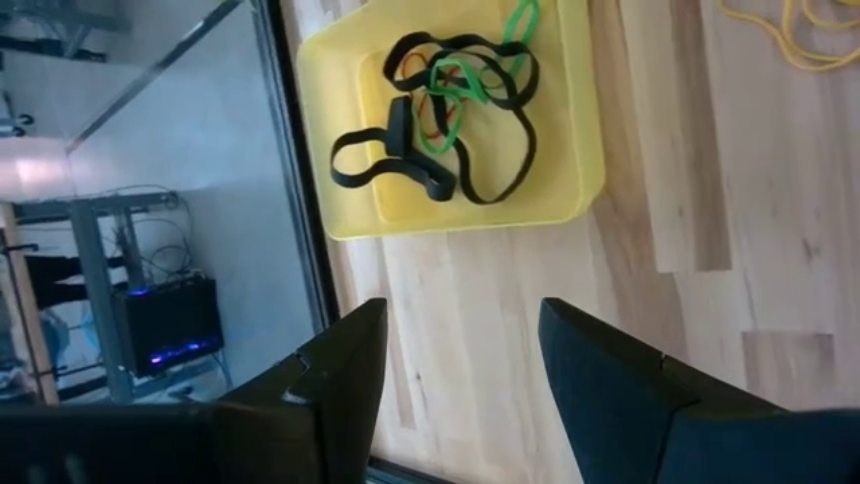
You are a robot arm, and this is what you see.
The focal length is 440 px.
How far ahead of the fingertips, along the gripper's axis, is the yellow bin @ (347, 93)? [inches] About 14.9 inches along the axis.
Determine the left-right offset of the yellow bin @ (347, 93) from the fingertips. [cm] Looks like 10.0 centimeters to the left.
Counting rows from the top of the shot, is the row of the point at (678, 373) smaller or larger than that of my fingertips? The row number is larger for the point at (678, 373).
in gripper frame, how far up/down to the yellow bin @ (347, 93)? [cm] Move the gripper 5.0 centimeters up.
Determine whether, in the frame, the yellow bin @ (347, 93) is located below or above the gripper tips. In the frame, the yellow bin @ (347, 93) is above the gripper tips.
